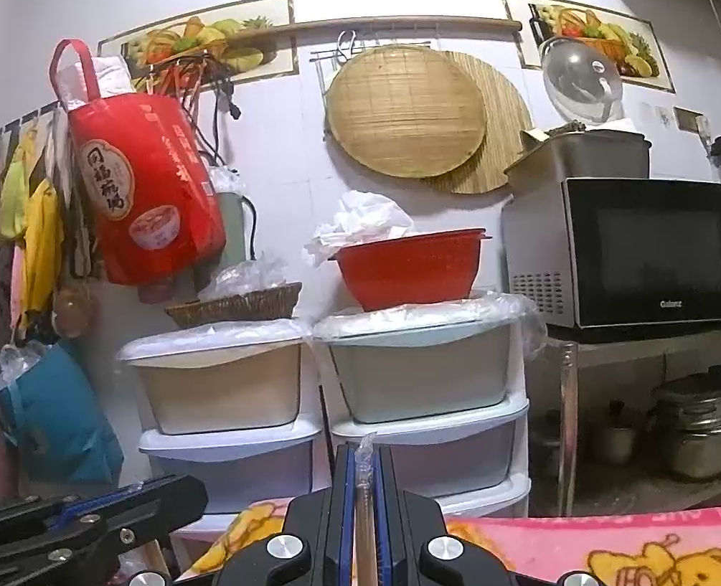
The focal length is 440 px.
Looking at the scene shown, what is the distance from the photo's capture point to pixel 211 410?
709mm

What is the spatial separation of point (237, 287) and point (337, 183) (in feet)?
1.313

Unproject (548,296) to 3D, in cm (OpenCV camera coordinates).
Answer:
(35.7, -0.1, 78.7)

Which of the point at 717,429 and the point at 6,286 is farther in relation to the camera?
the point at 6,286

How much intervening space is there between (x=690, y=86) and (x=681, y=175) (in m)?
0.379

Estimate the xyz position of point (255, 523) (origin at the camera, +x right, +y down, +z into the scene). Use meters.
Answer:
(-0.161, 0.342, 0.582)

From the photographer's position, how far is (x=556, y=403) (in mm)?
1003

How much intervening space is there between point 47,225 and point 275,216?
1.968 feet

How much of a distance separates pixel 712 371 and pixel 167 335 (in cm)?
126.2

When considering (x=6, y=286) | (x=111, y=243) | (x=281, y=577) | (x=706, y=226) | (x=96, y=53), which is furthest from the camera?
(x=96, y=53)

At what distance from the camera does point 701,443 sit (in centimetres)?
68.5

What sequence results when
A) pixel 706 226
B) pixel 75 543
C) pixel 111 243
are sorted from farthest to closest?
pixel 111 243, pixel 706 226, pixel 75 543

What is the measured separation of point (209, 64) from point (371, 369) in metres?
0.891

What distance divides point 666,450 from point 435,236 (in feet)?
2.372

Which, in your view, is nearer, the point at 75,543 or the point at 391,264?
the point at 75,543

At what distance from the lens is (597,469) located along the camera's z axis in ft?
2.832

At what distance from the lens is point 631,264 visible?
2.139 ft

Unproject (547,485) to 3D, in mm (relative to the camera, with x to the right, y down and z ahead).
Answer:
(394, 392, 795)

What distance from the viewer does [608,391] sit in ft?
3.325

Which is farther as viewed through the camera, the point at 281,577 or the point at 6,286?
the point at 6,286

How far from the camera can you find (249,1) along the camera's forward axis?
101.6 centimetres

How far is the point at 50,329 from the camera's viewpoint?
86.5 cm

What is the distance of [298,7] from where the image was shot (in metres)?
1.020
